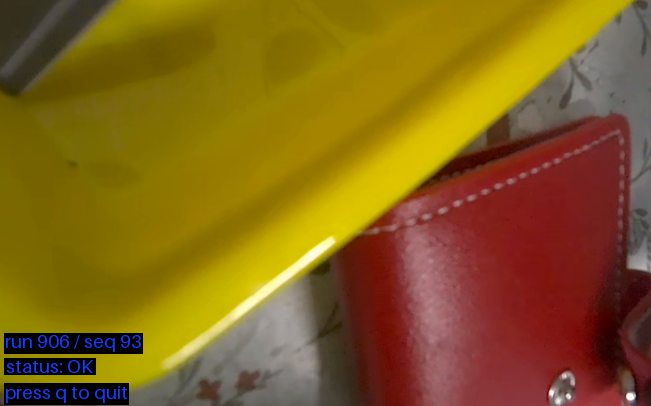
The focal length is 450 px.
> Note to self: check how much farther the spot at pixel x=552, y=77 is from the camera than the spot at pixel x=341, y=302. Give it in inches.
about 1.0 inches
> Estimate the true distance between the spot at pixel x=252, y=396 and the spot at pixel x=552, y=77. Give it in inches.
about 3.7 inches
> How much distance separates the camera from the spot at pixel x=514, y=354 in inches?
about 3.3 inches
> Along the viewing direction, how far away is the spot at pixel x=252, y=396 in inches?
about 3.3 inches
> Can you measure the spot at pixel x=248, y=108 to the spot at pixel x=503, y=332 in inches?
about 2.3 inches
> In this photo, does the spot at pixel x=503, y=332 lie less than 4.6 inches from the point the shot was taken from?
yep
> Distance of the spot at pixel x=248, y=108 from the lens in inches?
about 3.1 inches
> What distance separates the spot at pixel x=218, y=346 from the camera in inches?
about 3.2 inches
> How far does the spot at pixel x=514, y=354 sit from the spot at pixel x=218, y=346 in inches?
about 2.2 inches
